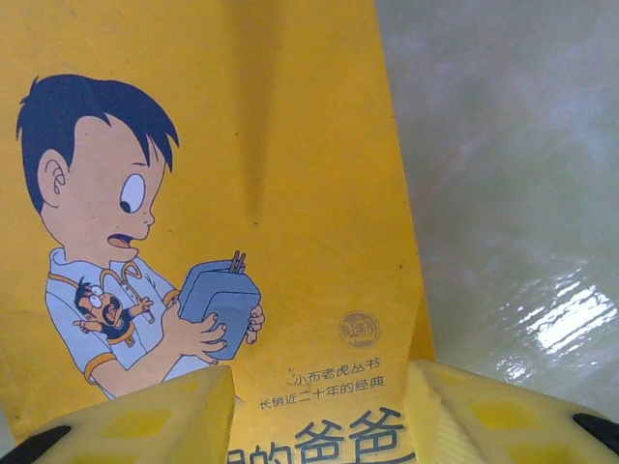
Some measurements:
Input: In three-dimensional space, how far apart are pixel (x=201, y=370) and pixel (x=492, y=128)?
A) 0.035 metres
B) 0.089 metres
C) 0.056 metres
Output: B
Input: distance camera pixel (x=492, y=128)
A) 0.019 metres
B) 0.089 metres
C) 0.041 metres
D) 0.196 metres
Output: B
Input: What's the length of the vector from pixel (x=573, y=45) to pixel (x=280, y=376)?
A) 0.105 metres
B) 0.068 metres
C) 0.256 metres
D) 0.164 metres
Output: A
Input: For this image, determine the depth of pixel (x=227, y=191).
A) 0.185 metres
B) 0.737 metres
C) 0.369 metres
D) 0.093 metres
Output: D
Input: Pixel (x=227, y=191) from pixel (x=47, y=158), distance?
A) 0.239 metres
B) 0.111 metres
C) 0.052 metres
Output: C
